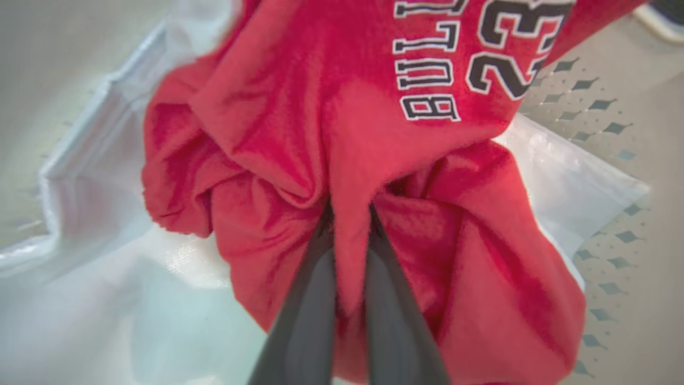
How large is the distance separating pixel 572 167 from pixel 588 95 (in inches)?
1.47

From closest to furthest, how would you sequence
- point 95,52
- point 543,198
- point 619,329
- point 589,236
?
point 619,329 < point 589,236 < point 543,198 < point 95,52

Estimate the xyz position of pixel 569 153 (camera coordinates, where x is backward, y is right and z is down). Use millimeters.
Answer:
(-132, 119, -26)

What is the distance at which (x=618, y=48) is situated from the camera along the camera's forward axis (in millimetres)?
95

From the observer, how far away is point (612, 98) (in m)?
0.106

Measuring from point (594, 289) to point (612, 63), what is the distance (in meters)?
0.096

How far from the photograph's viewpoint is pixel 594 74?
106 millimetres

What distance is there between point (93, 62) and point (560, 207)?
339 mm

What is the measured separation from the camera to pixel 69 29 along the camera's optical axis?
188 millimetres

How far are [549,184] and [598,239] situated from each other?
3.8cm

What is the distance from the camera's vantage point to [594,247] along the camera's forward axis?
11.7cm

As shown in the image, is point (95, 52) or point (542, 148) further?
point (95, 52)

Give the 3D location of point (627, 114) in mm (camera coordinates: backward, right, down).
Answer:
(-105, 124, -39)

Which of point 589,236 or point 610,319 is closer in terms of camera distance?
point 610,319

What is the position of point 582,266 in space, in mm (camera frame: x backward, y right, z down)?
(-118, 114, 30)

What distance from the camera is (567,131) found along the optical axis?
12.8 cm

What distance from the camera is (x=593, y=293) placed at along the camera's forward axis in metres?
0.109

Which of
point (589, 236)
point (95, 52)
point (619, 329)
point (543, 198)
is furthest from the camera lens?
point (95, 52)

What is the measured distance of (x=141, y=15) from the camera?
198 millimetres

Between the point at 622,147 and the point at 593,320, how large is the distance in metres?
0.078

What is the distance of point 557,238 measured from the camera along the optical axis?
134 mm

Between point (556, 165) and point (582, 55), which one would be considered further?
point (556, 165)

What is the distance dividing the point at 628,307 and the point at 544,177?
0.238ft
